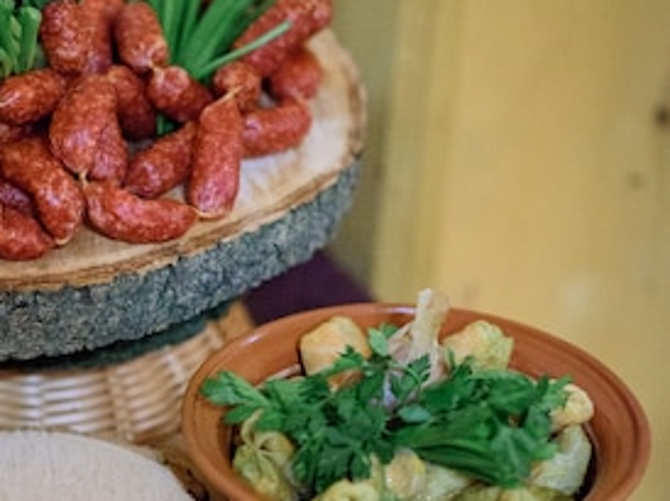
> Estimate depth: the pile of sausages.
120 cm.
